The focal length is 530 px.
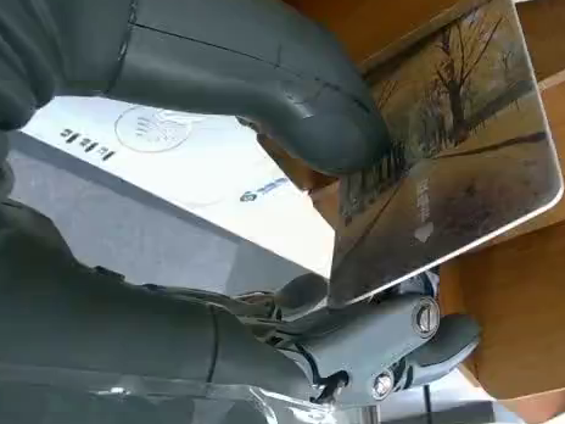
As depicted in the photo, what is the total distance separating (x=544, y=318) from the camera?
187mm

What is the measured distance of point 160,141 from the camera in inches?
9.66

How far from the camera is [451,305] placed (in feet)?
0.692

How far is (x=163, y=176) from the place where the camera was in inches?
10.58

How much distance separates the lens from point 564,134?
0.558 feet

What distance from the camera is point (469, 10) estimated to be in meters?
0.111

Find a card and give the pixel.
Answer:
(452, 161)

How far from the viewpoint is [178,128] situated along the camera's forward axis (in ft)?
0.775

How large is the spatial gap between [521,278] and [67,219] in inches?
67.56

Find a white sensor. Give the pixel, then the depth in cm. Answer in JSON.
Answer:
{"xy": [184, 166], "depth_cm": 26.2}

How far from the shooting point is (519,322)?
194 millimetres

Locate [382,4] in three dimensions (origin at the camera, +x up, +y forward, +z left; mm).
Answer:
(51, 126, -25)

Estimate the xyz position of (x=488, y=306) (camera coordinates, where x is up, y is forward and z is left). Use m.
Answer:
(-0.039, 0.206, -0.084)
